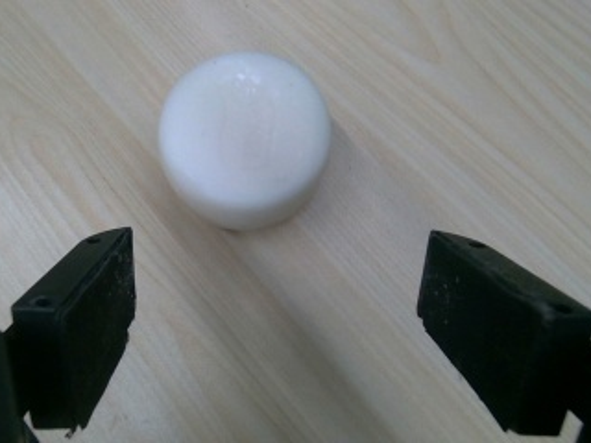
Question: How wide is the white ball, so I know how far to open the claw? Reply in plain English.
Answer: Side to side, the width of the white ball is about 61 mm.

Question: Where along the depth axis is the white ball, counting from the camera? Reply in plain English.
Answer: The white ball lies at roughly 143 mm from the camera.

